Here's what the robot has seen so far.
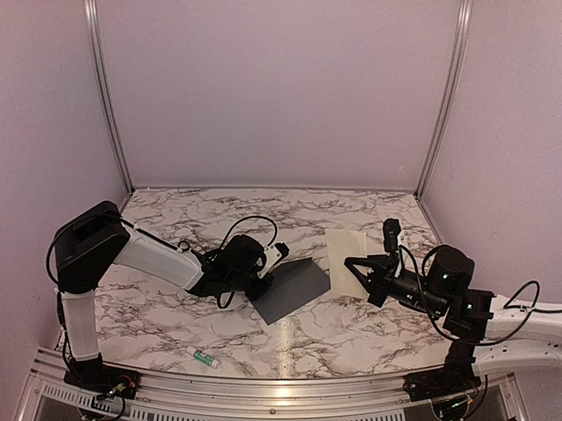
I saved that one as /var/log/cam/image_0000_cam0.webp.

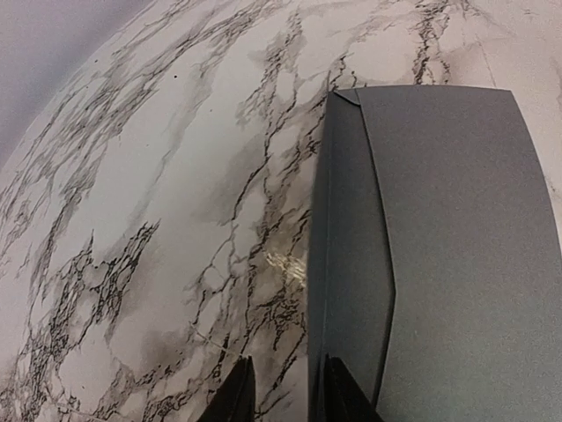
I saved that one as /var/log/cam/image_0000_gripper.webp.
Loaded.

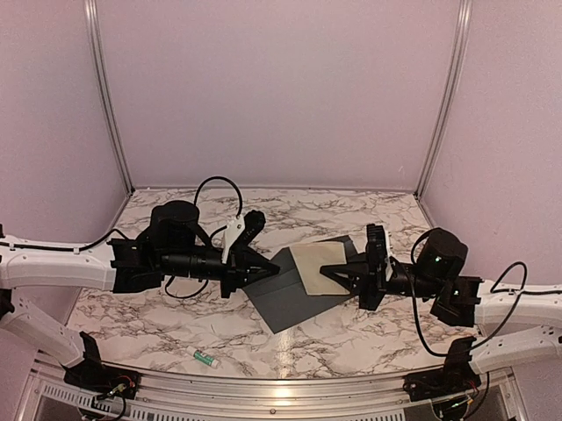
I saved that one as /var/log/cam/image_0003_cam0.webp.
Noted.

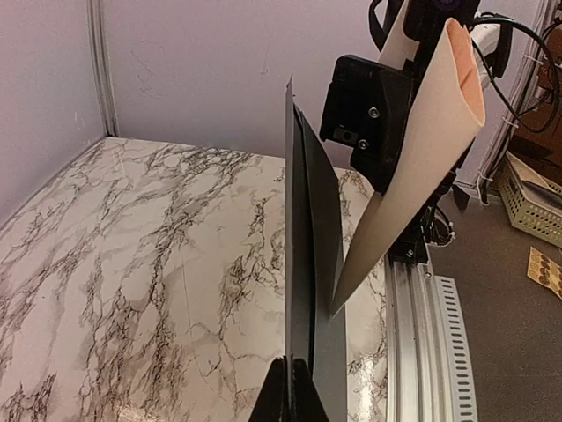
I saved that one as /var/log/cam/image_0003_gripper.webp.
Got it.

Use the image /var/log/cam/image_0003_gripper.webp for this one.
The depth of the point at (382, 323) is 14 inches.
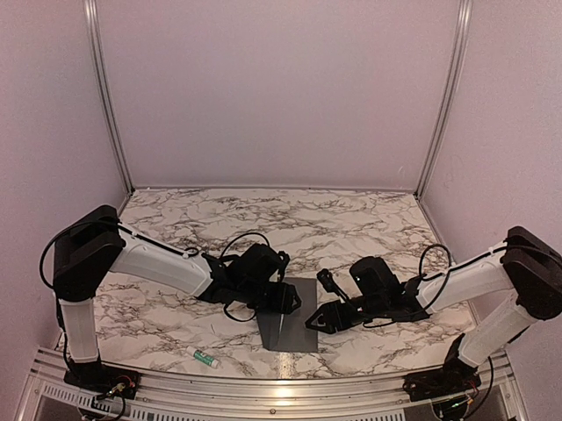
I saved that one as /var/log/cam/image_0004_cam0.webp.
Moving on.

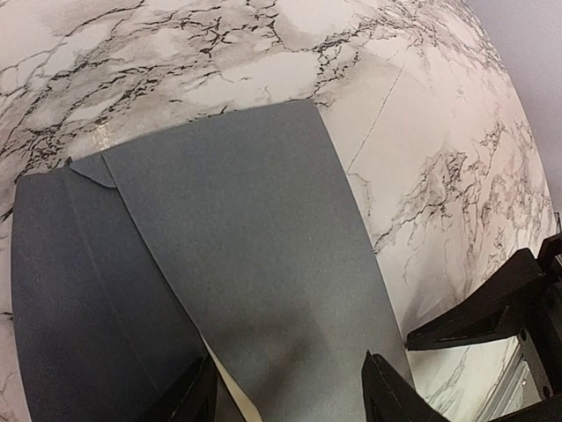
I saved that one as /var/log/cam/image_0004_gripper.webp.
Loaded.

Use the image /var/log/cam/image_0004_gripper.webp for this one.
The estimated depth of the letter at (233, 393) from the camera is 4 inches.
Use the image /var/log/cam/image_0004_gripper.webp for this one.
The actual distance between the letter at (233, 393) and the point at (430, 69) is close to 10 inches.
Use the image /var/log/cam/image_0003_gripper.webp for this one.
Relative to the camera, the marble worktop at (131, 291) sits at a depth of 14 inches.
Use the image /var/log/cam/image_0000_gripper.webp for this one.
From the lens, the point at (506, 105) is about 5 inches away.
